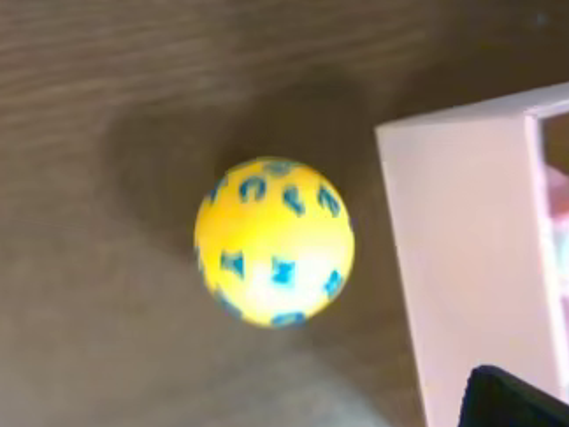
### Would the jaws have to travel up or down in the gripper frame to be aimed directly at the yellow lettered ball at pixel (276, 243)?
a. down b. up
a

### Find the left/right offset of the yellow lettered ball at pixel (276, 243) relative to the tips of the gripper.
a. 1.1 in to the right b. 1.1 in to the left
a

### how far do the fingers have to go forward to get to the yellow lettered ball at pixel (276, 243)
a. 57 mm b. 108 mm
b

